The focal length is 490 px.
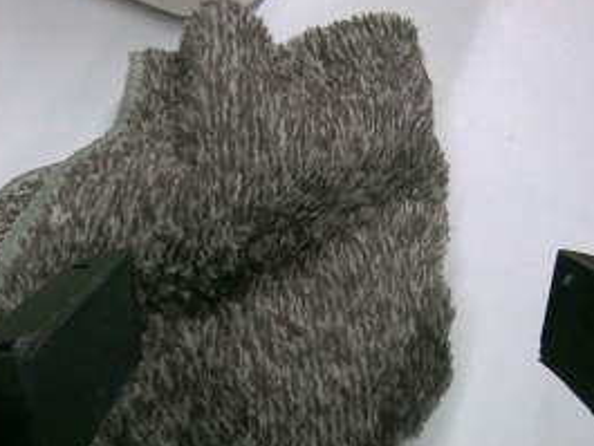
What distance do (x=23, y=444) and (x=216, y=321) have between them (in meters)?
0.066

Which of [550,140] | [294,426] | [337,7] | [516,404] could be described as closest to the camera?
[294,426]

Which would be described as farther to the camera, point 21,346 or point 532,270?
point 532,270

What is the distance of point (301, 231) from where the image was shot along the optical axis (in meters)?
0.132

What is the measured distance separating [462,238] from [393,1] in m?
0.127

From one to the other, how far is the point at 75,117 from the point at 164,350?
112 millimetres

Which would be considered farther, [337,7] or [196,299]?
[337,7]

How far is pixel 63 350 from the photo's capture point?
0.223 feet

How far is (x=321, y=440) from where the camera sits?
113mm

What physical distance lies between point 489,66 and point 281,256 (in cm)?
15.7

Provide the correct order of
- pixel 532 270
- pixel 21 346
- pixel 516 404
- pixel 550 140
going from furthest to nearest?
pixel 550 140 → pixel 532 270 → pixel 516 404 → pixel 21 346

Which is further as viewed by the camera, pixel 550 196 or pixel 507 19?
pixel 507 19

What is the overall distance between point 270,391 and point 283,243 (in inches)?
1.50

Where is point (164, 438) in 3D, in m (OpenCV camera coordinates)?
(-0.030, 0.049, 0.109)

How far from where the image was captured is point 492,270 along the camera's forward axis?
0.179 m

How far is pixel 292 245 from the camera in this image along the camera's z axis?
13.2 cm

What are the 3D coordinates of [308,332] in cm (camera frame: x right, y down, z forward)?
(0.3, 2.8, 12.4)

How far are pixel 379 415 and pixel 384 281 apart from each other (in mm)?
35

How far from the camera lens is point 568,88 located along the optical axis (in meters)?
0.227

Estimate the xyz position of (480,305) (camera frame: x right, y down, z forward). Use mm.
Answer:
(65, 30, 172)

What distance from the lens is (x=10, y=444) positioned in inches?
2.40

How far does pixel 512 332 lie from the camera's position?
168 mm

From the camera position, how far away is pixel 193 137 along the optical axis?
0.131 metres
